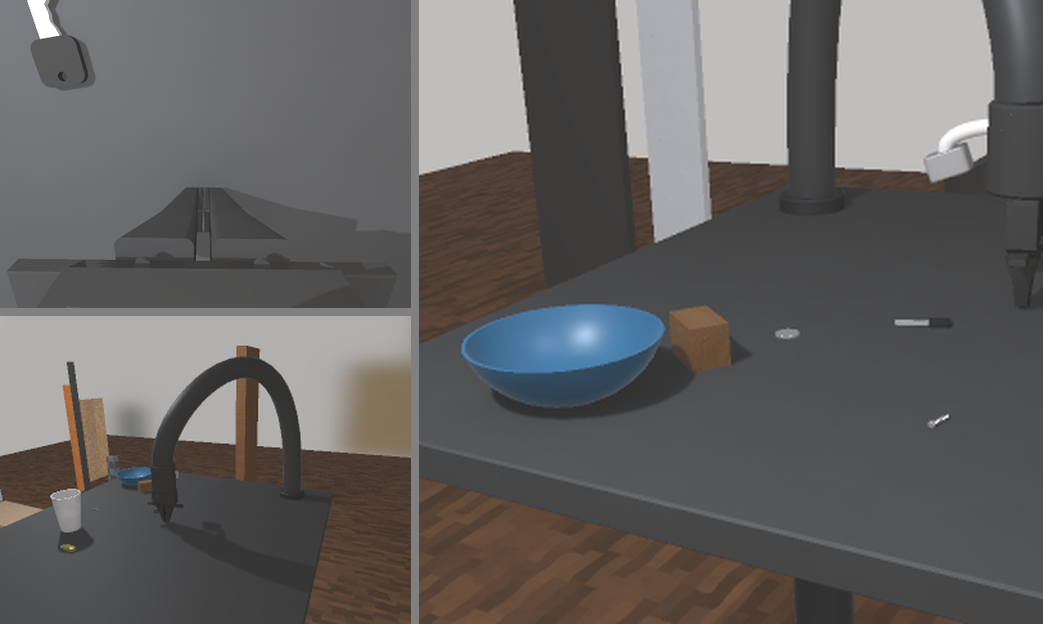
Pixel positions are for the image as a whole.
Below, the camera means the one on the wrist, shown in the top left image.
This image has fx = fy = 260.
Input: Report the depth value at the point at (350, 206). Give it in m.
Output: 0.136 m
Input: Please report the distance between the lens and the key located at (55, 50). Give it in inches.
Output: 4.3 in
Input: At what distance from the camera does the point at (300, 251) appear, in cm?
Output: 14.5 cm
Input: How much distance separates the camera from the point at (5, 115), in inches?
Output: 4.8 in
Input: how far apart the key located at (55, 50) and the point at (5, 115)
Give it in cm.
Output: 4.2 cm
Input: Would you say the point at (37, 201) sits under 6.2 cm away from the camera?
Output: No
